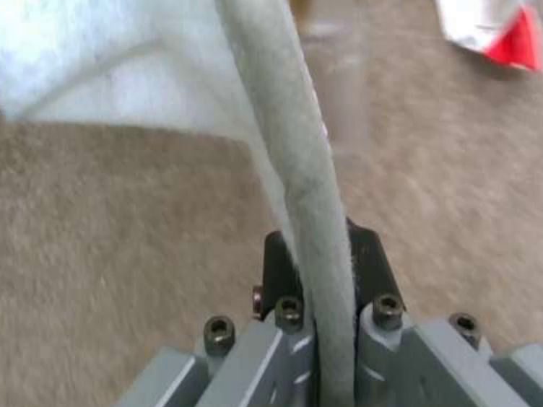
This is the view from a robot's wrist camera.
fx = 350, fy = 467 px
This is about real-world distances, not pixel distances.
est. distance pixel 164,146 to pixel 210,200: 3.6cm
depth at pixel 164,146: 21.4cm
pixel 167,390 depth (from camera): 7.0cm
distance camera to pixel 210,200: 22.2cm
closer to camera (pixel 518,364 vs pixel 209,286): pixel 518,364
